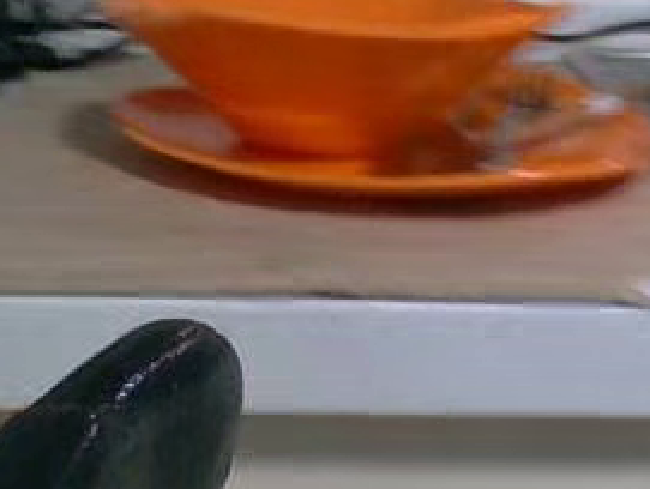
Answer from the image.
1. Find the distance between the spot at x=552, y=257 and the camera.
About 11.8 inches
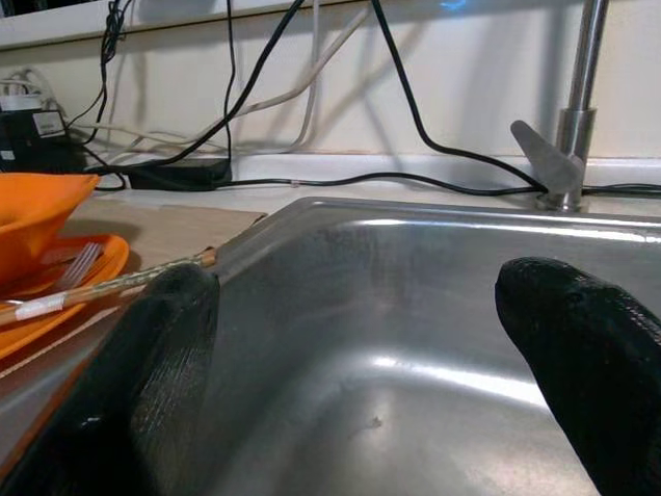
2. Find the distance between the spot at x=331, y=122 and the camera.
About 19.9 inches
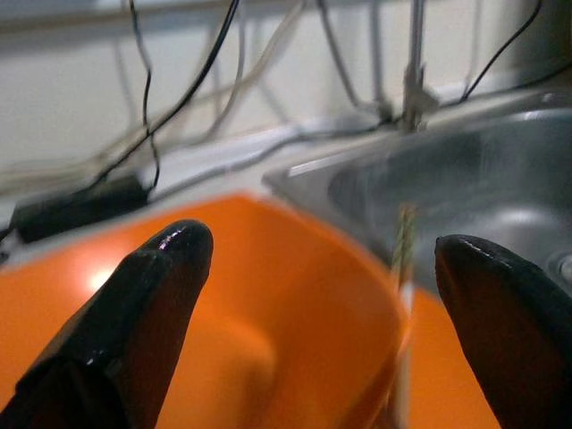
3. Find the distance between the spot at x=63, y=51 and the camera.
About 15.0 inches
